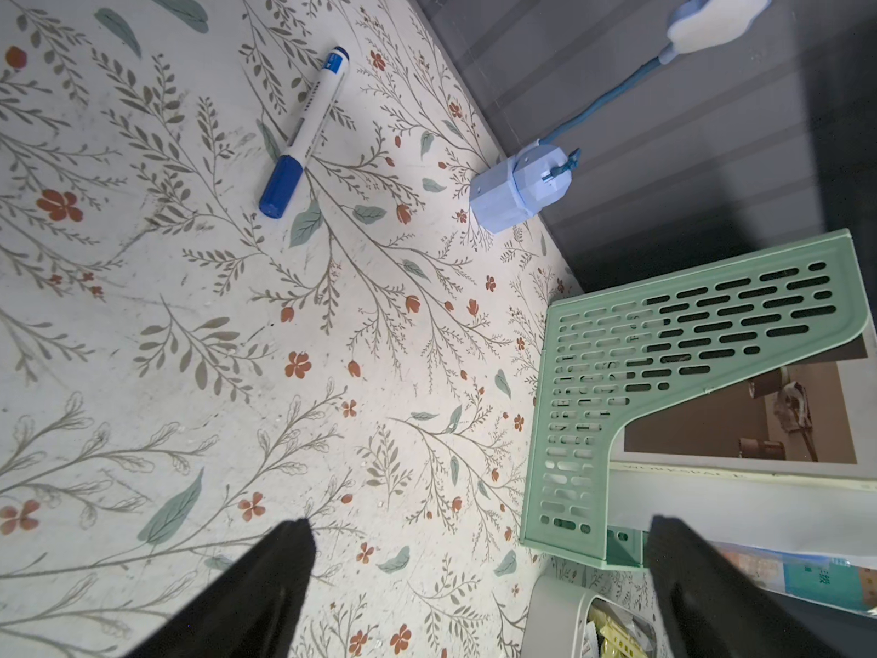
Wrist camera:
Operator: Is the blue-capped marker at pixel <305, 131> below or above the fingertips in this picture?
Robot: above
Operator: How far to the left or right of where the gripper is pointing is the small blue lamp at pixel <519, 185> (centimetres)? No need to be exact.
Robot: right 4
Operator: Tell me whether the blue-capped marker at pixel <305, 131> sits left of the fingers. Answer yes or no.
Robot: yes
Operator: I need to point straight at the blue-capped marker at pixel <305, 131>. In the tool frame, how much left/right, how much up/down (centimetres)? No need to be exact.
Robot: left 11; up 9
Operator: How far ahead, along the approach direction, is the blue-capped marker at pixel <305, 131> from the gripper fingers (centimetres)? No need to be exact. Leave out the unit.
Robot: 22
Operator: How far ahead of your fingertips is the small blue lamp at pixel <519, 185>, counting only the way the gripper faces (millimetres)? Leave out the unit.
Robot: 307
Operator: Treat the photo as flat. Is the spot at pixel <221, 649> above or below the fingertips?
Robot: below
